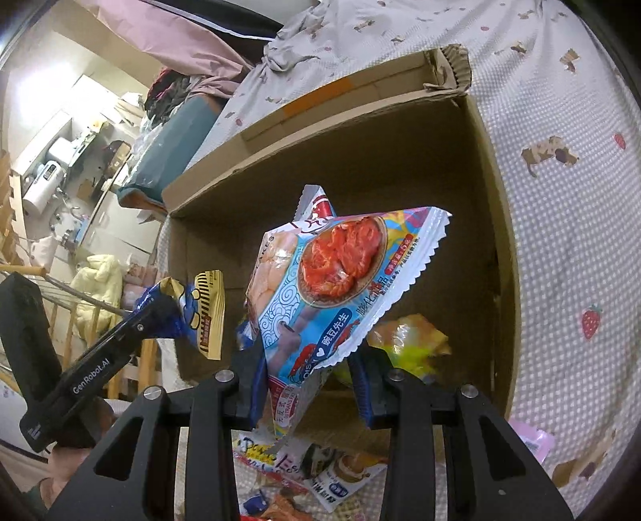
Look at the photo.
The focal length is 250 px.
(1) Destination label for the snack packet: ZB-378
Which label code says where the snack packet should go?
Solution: The snack packet should go to ZB-378.
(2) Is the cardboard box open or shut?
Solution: The cardboard box is open.
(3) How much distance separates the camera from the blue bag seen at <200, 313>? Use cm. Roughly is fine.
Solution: 17cm.
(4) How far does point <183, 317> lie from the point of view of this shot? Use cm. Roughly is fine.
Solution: 16cm.
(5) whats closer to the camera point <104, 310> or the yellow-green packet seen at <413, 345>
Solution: The yellow-green packet seen at <413, 345>.
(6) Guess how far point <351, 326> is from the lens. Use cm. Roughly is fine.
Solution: 8cm.
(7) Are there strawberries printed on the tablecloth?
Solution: Yes, there are.
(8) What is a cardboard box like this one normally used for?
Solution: Storing or shipping items
